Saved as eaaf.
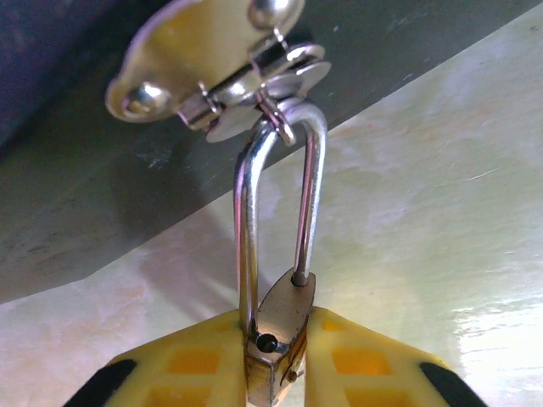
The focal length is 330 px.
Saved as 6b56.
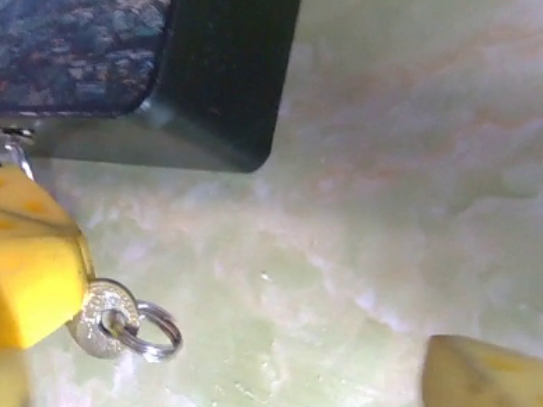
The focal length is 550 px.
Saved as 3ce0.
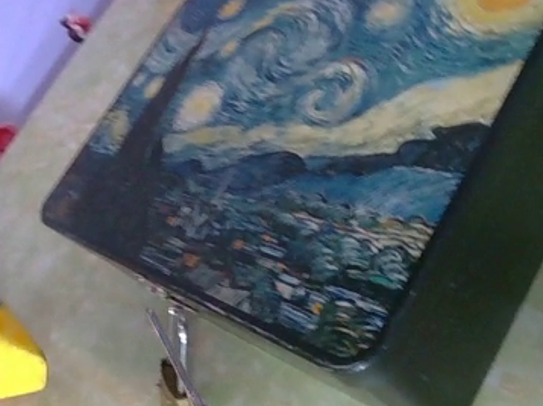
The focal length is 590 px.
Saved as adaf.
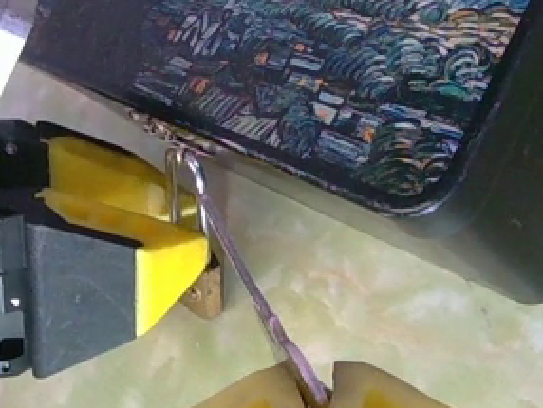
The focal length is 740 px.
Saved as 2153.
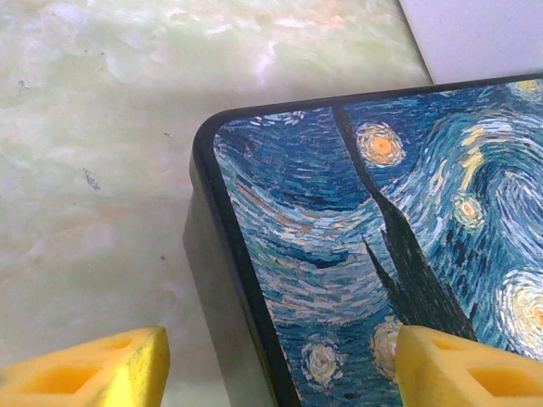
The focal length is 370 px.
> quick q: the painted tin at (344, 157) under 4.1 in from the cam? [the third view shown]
No
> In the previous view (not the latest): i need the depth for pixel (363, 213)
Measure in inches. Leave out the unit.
7.4
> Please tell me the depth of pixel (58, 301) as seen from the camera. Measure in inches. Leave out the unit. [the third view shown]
17.2
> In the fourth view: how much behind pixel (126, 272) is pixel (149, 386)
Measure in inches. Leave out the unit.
2.7
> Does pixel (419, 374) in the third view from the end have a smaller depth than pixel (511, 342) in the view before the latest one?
Yes
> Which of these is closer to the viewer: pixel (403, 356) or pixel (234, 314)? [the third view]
pixel (403, 356)
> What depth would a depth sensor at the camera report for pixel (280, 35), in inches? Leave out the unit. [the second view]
9.8
